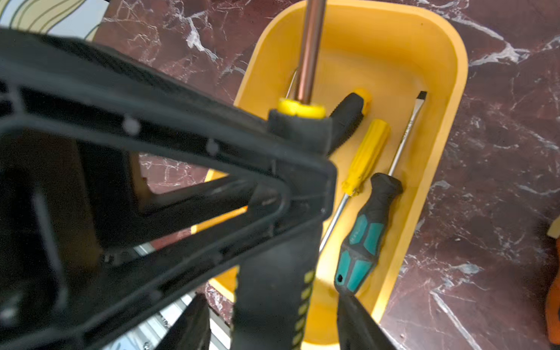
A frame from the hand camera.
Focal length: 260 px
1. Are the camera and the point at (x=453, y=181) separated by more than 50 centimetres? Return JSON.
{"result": false}
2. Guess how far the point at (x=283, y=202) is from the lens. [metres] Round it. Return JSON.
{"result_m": 0.06}
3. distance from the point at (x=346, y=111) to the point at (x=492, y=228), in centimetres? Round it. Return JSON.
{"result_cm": 14}
